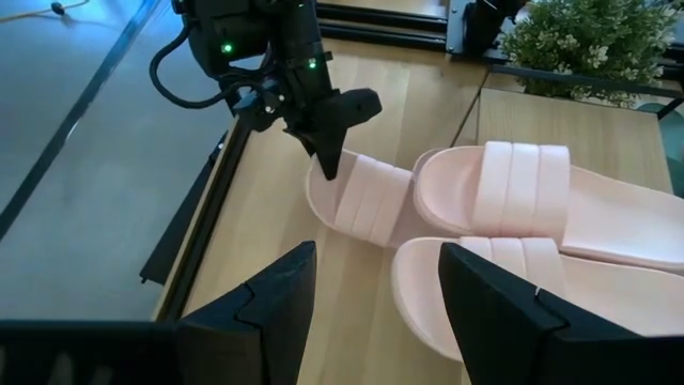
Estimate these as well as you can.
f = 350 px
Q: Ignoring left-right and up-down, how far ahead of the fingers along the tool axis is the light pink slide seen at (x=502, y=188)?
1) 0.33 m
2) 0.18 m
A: 2
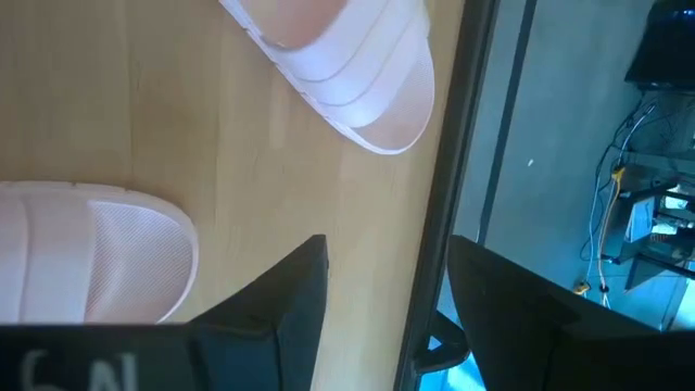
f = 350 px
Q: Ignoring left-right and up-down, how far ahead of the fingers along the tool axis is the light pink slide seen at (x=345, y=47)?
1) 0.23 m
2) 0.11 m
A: 2
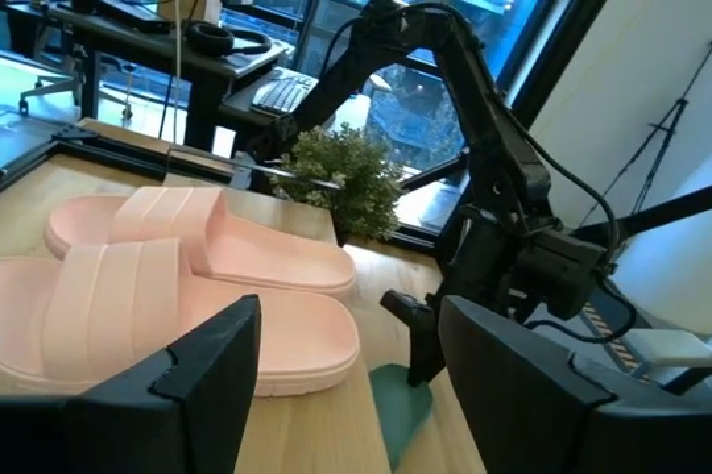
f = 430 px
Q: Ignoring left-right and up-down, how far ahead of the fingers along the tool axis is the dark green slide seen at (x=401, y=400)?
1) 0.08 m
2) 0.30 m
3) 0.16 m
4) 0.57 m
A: 2
